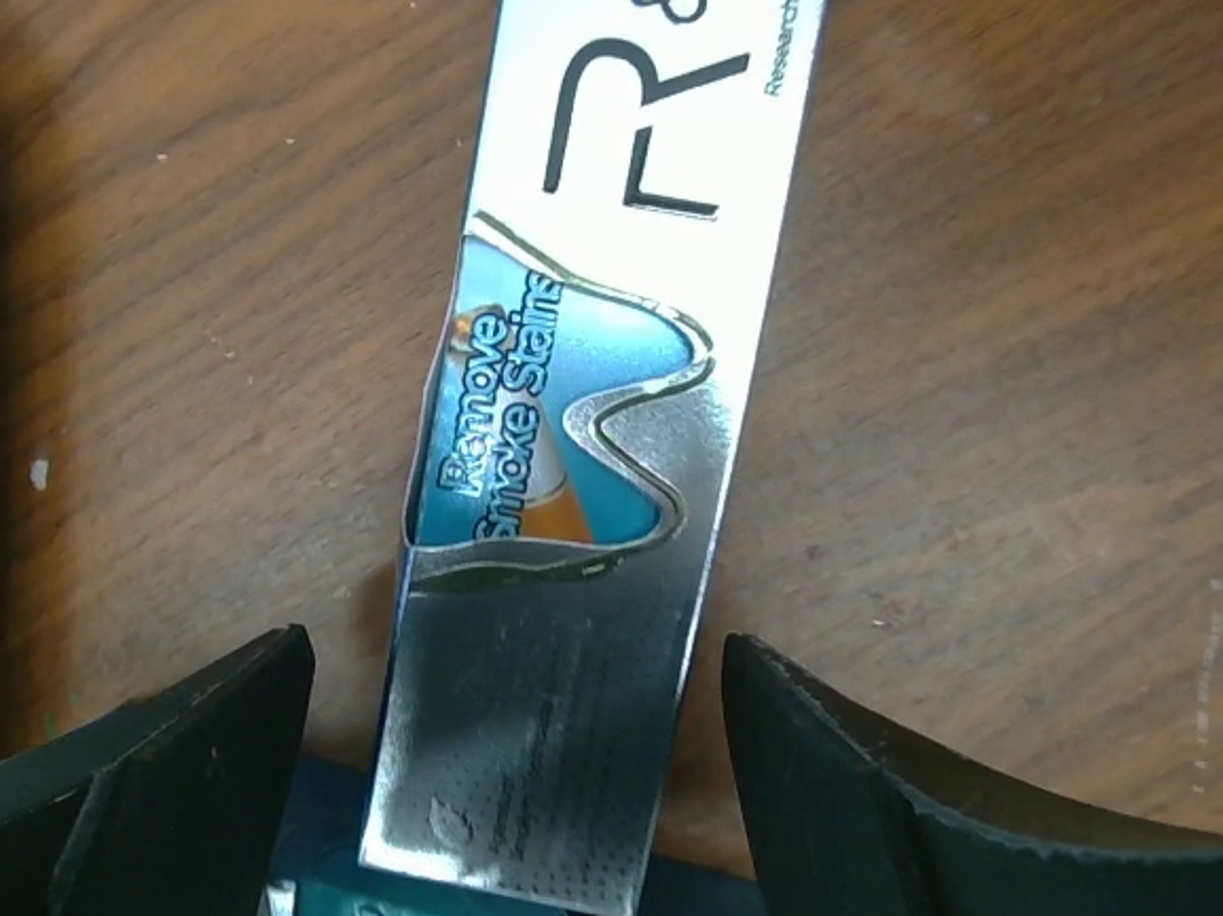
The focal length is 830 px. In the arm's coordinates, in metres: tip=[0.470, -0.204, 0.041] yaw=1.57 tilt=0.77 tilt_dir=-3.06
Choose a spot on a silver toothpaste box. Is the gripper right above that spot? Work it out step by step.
Silver toothpaste box: at (585, 396)
Going straight down, the gripper lands at: (513, 650)
Error right in the image ≈ 0.013 m
Error up in the image ≈ 0.044 m
Image right, in the arm's axes = (cos(yaw), sin(yaw)) = (cos(1.57), sin(1.57)) = (0.001, 1.000)
Image up, in the arm's axes = (-sin(yaw), cos(yaw)) = (-1.000, 0.001)
Move = error right × image right + error up × image up = 0.013 × (0.001, 1.000) + 0.044 × (-1.000, 0.001) = (-0.044, 0.013) m
Goal = tip + move = (0.470, -0.204) + (-0.044, 0.013) = (0.426, -0.191) m
Length of the move = √((-0.044)² + 0.013²) = 0.046 m
Lined up (within 0.02 m)? 0.046 ≥ 0.02, so no
